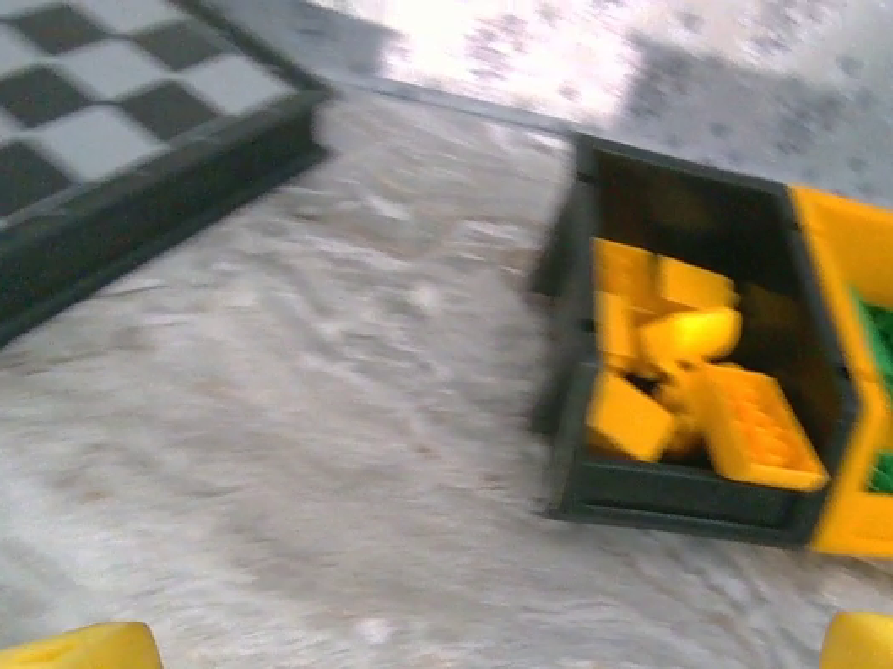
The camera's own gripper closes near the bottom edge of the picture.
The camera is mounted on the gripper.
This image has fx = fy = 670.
> Which way is the black container seen at (x=728, y=223) from the hand, and how far along each of the hand's axes (cm)?
To get to the black container seen at (x=728, y=223): 12.8 cm to the right, 0.9 cm up and 28.6 cm forward.
